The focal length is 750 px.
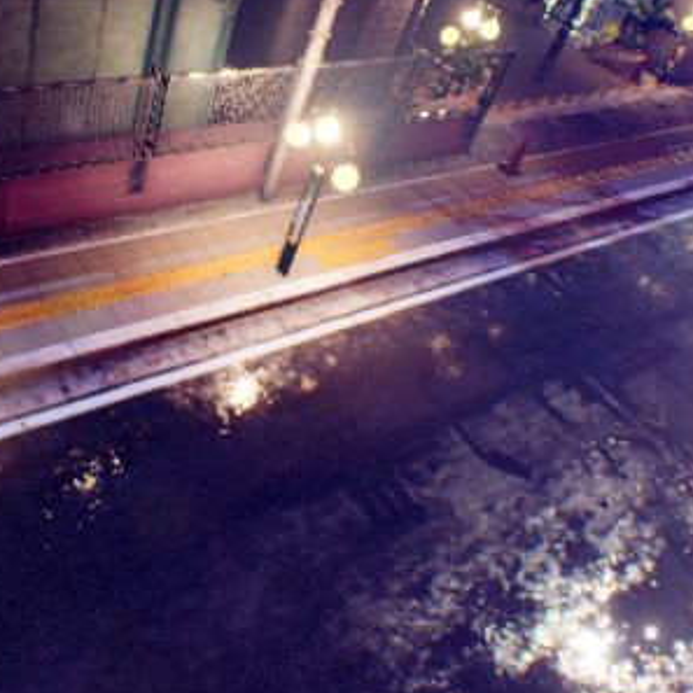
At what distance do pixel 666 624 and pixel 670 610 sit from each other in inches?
8.0

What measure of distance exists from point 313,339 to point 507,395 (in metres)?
2.55

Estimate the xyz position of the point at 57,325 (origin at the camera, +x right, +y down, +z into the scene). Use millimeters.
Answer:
(-3295, -227, 8074)

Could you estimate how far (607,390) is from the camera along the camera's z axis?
36.5ft

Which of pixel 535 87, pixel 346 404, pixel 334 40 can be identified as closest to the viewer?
pixel 346 404

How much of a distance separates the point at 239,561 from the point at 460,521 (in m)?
2.54

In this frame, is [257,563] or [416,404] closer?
[257,563]

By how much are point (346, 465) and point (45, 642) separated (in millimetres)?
3610

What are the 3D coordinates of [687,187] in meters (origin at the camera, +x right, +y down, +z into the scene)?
(6.77, -3.42, 16.85)

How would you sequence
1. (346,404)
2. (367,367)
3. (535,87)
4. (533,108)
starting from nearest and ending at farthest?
(346,404) < (367,367) < (533,108) < (535,87)

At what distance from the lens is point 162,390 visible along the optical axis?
8285mm

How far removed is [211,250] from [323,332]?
6.09 ft

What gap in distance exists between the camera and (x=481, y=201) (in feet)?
44.1

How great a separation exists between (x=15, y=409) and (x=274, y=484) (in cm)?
279

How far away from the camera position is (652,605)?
879cm

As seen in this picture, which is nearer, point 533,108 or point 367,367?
point 367,367

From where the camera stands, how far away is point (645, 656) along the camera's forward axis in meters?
8.31

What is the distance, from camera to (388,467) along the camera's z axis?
28.7 ft

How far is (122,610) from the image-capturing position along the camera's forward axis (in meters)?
6.52

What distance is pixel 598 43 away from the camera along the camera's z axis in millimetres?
20502

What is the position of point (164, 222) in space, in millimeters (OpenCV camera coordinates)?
(-2552, -1728, 10021)

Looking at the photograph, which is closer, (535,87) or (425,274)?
(425,274)

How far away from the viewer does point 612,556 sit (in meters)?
9.06
